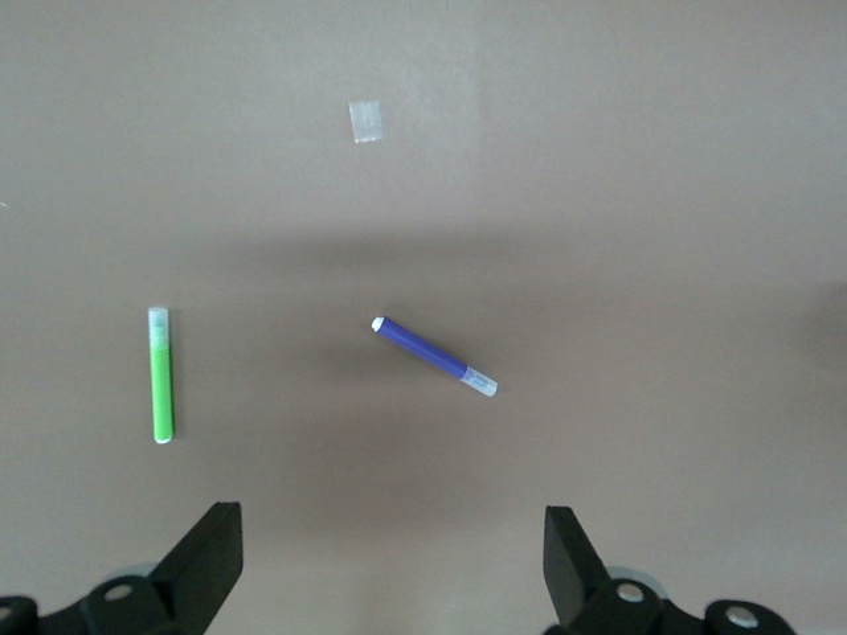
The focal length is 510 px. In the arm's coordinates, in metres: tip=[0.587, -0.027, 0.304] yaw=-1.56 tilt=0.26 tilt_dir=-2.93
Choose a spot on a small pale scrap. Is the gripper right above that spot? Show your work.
Small pale scrap: at (365, 118)
Going straight down, the gripper lands at: (396, 278)
Error right in the image ≈ -0.021 m
Error up in the image ≈ 0.132 m
Image right, in the arm's axes = (cos(yaw), sin(yaw)) = (cos(-1.56), sin(-1.56)) = (0.011, -1.000)
Image up, in the arm's axes = (-sin(yaw), cos(yaw)) = (1.000, 0.011)
Move = error right · image right + error up · image up = -0.021 · (0.011, -1.000) + 0.132 · (1.000, 0.011) = (0.132, 0.022) m
Goal = tip + move = (0.587, -0.027) + (0.132, 0.022) = (0.719, -0.005) m
Length of the move = √(0.132² + 0.022²) = 0.134 m
Lined up (within 0.02 m)? 0.134 ≥ 0.02, so no
